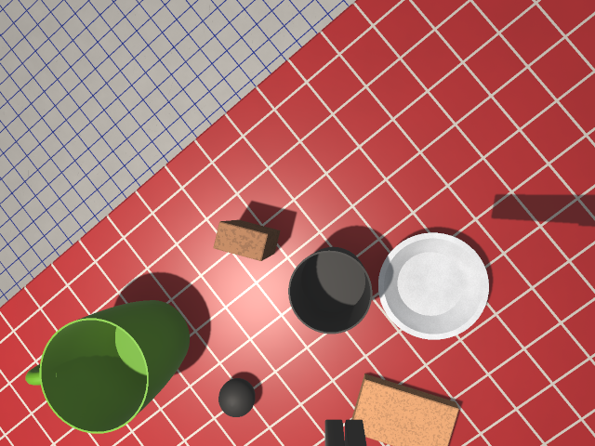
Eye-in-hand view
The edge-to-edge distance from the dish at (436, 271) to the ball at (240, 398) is 13.0 cm.
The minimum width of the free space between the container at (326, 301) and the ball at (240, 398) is 8.4 cm.
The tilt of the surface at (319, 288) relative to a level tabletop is 0 deg.
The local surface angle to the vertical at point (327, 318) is 2 deg.
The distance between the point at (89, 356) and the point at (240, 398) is 12.9 cm.
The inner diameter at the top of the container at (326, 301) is 5.8 cm.
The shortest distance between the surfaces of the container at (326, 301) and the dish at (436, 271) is 0.8 cm.
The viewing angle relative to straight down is 7 deg.
